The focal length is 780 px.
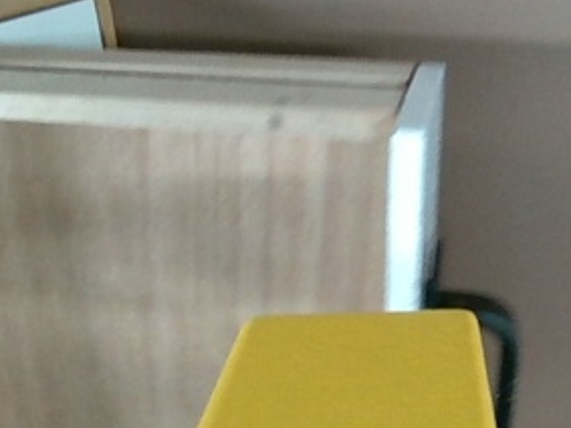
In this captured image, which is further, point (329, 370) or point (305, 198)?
point (305, 198)

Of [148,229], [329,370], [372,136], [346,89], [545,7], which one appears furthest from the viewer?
[545,7]

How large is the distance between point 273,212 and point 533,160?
0.495ft

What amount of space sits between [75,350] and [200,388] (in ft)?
0.184

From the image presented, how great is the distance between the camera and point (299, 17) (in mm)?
389

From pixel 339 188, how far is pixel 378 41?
120 millimetres

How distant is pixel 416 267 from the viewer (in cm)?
22.3

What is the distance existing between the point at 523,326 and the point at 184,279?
197 millimetres

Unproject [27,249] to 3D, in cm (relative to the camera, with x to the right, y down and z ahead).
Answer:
(-10.3, 1.4, 33.7)

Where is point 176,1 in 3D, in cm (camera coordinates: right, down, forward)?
(-5.3, -10.7, 40.6)

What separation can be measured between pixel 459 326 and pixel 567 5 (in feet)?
0.798

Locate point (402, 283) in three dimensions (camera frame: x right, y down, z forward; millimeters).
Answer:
(34, 20, 226)

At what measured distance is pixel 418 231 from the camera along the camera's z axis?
0.717 ft

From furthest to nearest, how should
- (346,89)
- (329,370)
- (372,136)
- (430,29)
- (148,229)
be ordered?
(430,29), (148,229), (346,89), (372,136), (329,370)

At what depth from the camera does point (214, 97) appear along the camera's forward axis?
0.793ft

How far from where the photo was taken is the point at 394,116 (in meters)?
0.221

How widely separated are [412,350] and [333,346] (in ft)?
0.050

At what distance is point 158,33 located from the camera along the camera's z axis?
16.39 inches

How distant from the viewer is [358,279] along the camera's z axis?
308 millimetres

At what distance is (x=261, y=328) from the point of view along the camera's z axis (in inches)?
6.41

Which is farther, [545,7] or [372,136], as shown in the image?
[545,7]

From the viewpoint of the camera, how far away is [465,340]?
149mm
